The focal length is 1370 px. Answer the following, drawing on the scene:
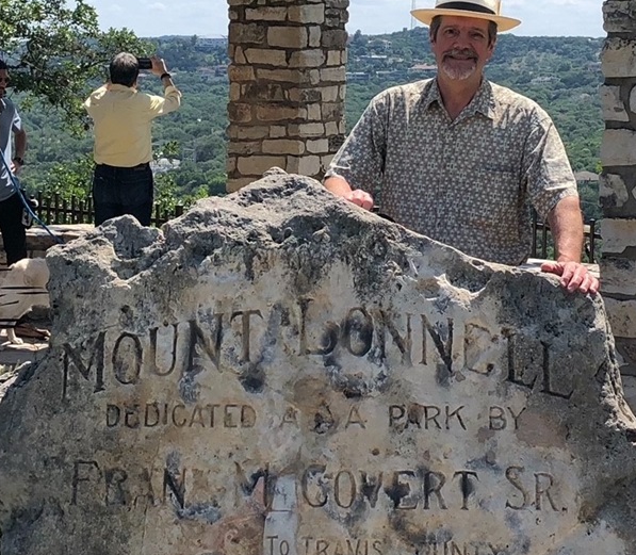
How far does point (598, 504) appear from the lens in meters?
3.06

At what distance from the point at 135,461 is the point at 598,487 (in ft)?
3.47

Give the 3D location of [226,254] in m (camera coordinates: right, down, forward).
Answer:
(-0.21, -0.05, 3.18)

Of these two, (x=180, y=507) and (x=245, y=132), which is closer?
(x=180, y=507)

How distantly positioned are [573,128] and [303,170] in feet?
41.8

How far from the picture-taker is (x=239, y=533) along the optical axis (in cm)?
315

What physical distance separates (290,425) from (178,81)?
3124 cm

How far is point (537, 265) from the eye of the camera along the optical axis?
329cm

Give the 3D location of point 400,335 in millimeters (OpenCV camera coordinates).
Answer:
(187, 131, 3123)

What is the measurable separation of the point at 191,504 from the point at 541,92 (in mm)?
24588

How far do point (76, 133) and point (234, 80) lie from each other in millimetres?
12380

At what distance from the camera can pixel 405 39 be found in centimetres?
2895

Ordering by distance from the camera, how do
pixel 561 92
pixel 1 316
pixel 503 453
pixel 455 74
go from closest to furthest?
1. pixel 503 453
2. pixel 455 74
3. pixel 1 316
4. pixel 561 92

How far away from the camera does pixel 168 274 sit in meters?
3.19

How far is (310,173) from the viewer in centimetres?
1030

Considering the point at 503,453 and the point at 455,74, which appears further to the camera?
the point at 455,74

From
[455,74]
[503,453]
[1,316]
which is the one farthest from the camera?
[1,316]

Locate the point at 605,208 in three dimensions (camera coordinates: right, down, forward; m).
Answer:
(1.20, -0.29, 5.70)

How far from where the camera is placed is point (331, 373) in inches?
123

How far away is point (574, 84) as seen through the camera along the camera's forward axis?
3150cm

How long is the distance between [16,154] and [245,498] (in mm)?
6768

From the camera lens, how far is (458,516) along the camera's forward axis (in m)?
3.09
